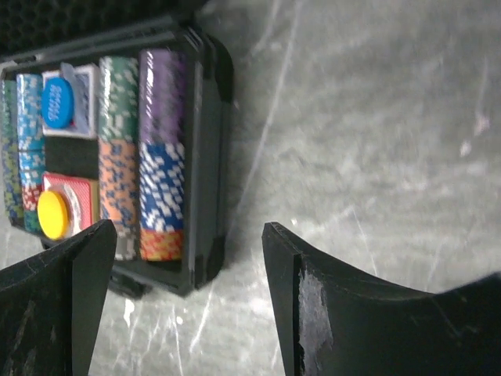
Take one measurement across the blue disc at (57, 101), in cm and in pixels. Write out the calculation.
Actual size ≈ 4.7 cm
Opposite edges: (57, 77), (57, 128)
Size in pixels = 128 - 77 = 51 px
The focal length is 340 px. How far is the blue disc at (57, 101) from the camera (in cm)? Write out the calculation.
Depth = focal length × actual size / size in pixels = 340 × 4.7 / 51 = 31.3 cm
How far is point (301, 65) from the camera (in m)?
0.249
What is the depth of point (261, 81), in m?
0.271
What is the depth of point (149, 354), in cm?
38.8
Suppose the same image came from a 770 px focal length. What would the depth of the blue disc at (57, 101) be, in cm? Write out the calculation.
Depth = focal length × actual size / size in pixels = 770 × 4.7 / 51 = 71.0 cm
